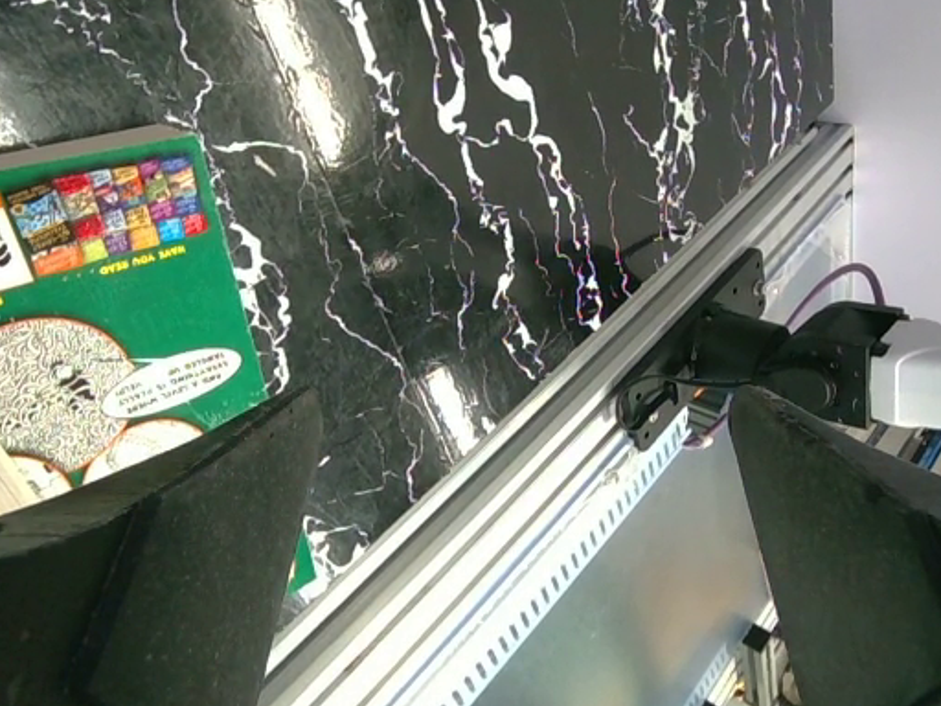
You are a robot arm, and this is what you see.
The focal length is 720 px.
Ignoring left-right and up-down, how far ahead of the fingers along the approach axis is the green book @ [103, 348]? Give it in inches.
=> The remaining forward travel before the fingers are even with the green book @ [103, 348] is 2.3 inches.
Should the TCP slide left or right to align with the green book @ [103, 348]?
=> To reach the green book @ [103, 348], the hand has to go left.
